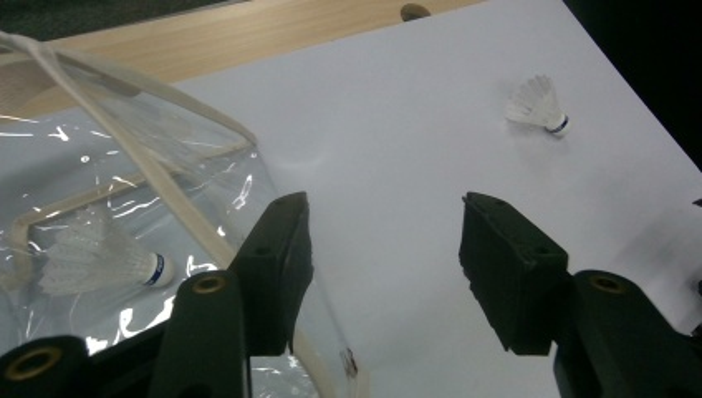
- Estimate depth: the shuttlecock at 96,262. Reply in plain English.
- Somewhere near 29.6 cm.
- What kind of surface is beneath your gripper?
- A plain white tabletop or board
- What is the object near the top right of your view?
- A white shuttlecock
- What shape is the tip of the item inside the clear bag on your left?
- The tip is rounded, like a small dome.
